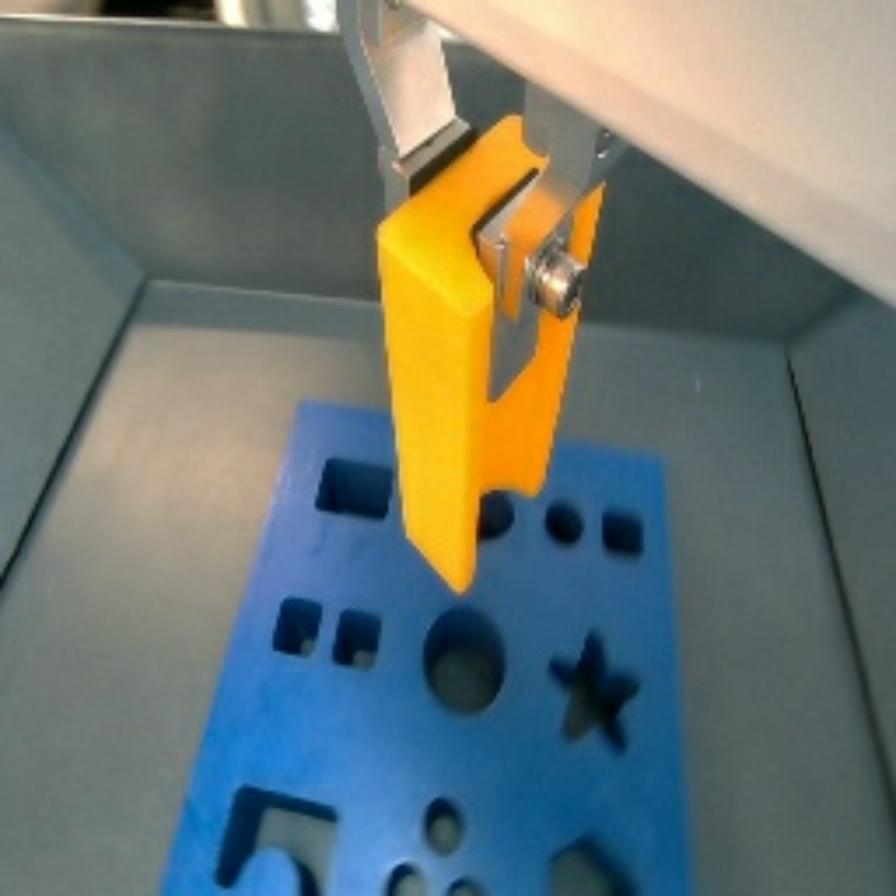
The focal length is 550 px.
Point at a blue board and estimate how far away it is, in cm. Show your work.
Location: (372, 729)
Edge pixels: (229, 651), (673, 651)
Size in pixels = 673 - 229 = 444 px
Actual size: about 22.9 cm
Distance = focal length * actual size / size in pixels = 550 * 22.9 / 444 = 28.4 cm
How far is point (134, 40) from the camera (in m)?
0.366
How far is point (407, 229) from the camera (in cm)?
11.8
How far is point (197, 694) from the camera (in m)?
0.322
